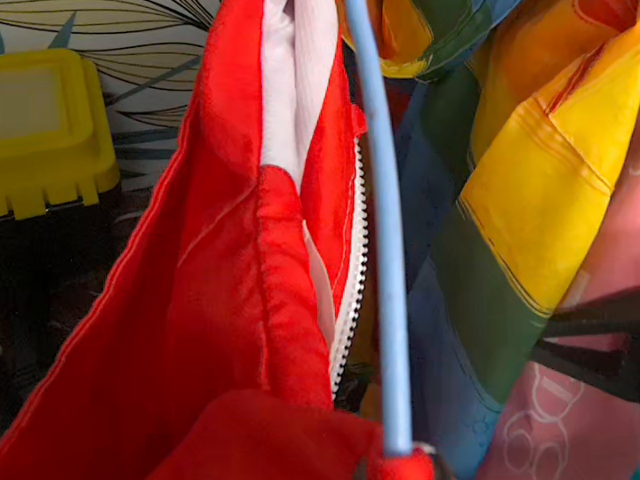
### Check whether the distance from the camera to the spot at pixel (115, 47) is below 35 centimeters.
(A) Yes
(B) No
(B)

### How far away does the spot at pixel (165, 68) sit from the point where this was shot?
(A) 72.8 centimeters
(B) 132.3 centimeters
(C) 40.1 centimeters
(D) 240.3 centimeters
(A)

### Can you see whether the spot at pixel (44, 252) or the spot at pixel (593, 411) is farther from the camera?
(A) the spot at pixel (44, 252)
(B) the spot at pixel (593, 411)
(A)

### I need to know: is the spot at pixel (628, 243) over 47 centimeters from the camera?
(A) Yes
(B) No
(B)

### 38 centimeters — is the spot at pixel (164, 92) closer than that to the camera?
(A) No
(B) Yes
(A)

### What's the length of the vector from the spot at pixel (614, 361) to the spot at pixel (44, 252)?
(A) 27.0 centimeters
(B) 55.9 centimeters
(B)

